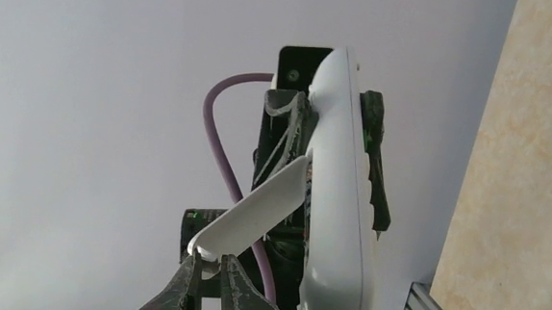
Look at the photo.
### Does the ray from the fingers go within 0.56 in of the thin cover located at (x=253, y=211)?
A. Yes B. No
B

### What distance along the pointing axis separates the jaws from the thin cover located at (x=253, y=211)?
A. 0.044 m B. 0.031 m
A

